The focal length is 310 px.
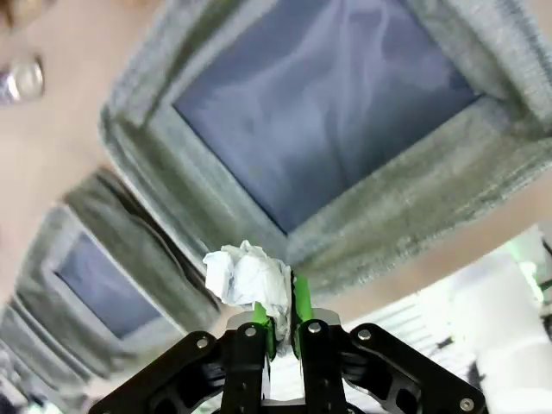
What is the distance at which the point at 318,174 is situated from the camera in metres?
0.266

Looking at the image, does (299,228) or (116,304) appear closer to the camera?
(299,228)

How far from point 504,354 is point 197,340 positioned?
0.364 metres

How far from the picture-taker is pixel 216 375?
0.102m

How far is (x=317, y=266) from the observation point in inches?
10.73

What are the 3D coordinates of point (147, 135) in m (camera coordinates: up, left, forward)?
(0.069, 0.113, 0.260)

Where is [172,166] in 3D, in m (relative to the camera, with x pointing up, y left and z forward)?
(0.042, 0.091, 0.273)

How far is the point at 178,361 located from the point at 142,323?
0.384m

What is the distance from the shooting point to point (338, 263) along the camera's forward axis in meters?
0.245

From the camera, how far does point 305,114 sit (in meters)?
0.245

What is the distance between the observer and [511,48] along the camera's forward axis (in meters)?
0.132

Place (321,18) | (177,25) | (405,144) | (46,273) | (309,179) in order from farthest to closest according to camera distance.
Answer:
(46,273)
(309,179)
(405,144)
(321,18)
(177,25)

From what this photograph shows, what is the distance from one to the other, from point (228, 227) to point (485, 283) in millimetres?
373

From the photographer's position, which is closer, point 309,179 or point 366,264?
point 366,264

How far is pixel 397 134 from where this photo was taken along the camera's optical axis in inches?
9.29

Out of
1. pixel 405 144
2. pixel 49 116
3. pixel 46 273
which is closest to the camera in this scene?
pixel 405 144

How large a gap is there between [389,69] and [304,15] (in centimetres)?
7.7

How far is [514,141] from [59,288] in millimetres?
614

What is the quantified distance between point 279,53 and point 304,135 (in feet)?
0.231

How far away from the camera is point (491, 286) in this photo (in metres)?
0.369

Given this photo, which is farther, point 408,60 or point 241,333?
point 408,60

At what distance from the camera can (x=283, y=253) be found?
29.6 cm

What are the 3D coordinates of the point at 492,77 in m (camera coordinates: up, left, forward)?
(0.103, -0.164, 0.180)
